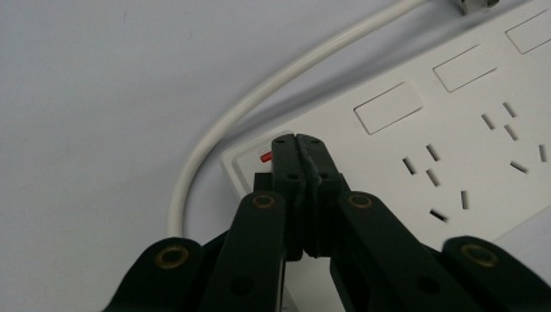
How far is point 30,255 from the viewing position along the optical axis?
12.9 centimetres

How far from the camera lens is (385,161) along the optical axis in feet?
0.392

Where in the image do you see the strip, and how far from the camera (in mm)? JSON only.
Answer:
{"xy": [448, 142], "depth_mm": 123}

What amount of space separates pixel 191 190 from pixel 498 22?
0.171m

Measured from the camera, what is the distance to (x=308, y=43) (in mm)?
159

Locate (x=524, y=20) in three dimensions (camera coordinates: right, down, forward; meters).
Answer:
(0.123, -0.066, 0.137)

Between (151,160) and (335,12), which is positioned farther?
(335,12)

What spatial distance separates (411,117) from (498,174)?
0.145 ft

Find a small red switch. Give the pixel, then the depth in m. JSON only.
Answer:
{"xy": [264, 156], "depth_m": 0.114}

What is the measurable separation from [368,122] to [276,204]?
0.070 meters

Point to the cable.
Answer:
(255, 96)

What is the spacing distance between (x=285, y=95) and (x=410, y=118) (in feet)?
0.206

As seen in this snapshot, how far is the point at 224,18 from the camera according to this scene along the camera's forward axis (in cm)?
16.0

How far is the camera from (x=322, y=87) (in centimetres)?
15.3

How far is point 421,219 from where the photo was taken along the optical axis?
116 mm

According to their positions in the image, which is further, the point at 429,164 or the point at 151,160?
the point at 151,160

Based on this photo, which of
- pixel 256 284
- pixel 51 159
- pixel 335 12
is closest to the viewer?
pixel 256 284

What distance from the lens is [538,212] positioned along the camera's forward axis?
0.118 meters

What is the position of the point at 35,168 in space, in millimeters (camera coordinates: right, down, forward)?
(-117, 6, 137)

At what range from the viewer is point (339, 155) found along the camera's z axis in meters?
0.119
